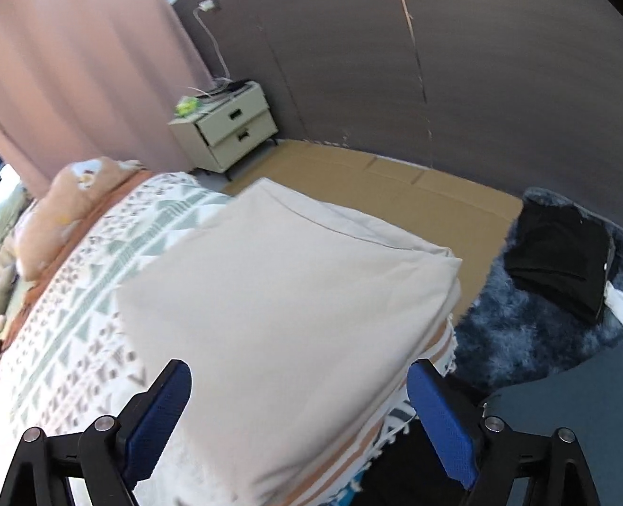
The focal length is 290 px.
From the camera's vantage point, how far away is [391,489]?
328 millimetres

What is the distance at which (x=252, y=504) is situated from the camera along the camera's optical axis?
17.6 centimetres

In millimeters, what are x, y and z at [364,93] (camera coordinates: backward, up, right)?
(-1049, 649, 216)

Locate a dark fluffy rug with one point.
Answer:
[507, 318]

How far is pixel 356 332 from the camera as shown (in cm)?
27.1

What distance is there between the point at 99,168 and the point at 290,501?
1.192 metres

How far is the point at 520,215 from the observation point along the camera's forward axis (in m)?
0.798

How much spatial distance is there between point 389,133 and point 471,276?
27.23 inches

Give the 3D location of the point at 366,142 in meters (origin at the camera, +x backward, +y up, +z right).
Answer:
(-1.252, 0.508, 0.251)

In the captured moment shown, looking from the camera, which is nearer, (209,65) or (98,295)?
(98,295)

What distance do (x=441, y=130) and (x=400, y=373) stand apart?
3.174ft

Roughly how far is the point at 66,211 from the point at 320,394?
3.726 feet

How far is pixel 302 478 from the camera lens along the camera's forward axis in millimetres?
213

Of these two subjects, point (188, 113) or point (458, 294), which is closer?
point (458, 294)

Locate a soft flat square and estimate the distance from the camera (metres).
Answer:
(294, 289), 0.320 metres

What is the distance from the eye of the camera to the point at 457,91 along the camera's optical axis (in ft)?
2.531

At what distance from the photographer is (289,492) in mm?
213

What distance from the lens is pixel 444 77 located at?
2.511 ft

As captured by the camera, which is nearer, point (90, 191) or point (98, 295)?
point (98, 295)
